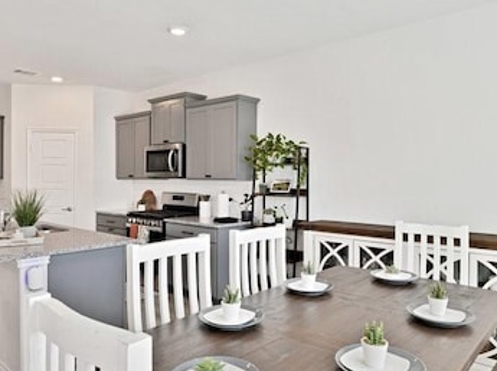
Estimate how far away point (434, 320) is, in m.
1.657
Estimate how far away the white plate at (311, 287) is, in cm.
203.9
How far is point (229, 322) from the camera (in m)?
1.626
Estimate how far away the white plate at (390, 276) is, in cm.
223.4
